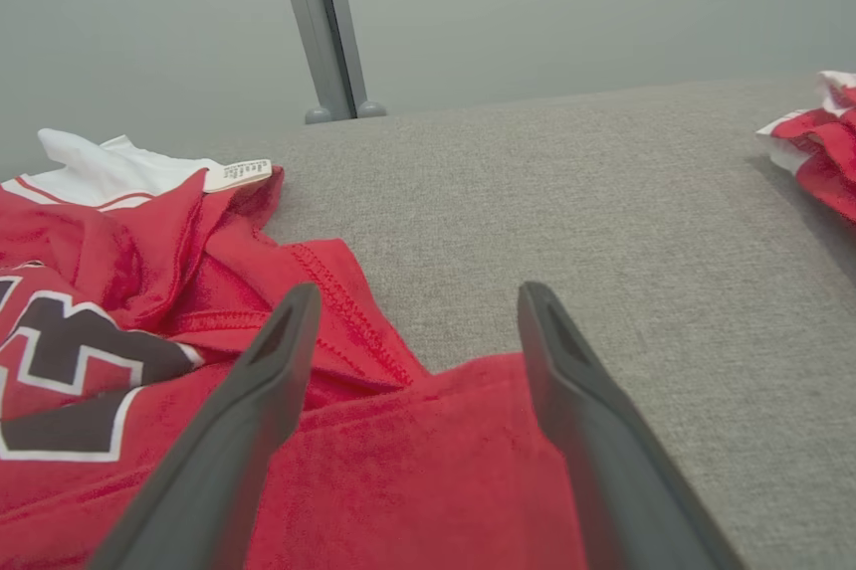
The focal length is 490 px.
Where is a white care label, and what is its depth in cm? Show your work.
Position in the image: (231, 175)
Edge pixels: (205, 180), (270, 167)
Size in pixels = sqrt((270 - 205)**2 + (180 - 167)**2) = 66 px
Actual size ~ 3.0 cm
Depth = focal length * actual size / size in pixels = 490 * 3.0 / 66 = 22.3 cm
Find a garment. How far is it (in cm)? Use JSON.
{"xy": [14, 342], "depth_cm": 14.7}
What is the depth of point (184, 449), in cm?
6.6
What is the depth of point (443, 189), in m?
0.249
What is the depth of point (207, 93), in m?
0.658
